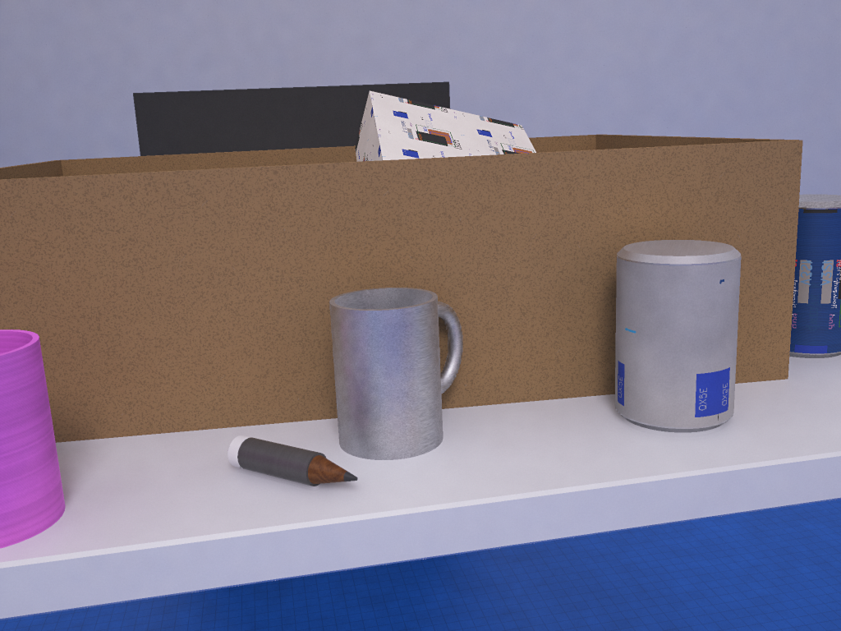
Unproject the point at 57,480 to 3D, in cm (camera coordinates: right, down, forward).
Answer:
(-19.0, 8.6, 43.0)

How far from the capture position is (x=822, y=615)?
173.4 cm

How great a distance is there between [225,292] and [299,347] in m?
0.060

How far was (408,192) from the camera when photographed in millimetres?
531

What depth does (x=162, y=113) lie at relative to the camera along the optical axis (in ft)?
6.374

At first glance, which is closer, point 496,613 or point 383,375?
point 383,375

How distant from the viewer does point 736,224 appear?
566 mm

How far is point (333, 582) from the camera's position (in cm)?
194.4

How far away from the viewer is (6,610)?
391 mm

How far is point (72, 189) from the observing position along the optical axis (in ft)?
1.652

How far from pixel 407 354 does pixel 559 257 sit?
0.143 m

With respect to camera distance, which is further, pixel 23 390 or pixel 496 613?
pixel 496 613

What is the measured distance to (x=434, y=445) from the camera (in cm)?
49.9

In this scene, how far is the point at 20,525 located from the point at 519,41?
276.6 centimetres

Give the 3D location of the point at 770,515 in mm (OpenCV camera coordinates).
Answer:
(923, 527, 2168)

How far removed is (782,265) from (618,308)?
14.3 centimetres

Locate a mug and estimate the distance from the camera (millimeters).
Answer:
(392, 370), 473 millimeters

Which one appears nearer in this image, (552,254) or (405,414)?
(405,414)
